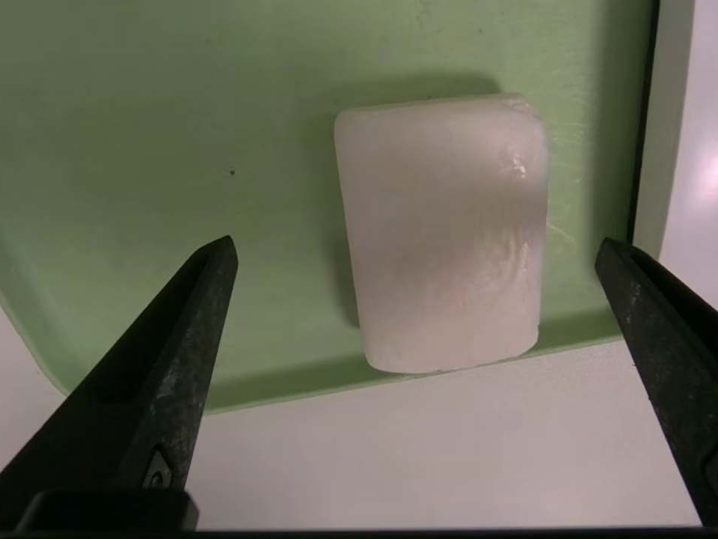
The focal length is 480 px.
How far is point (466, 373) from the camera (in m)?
0.20
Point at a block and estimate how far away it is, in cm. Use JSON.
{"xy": [446, 233], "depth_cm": 14.2}
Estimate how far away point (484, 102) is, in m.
0.13
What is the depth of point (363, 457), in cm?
21.8
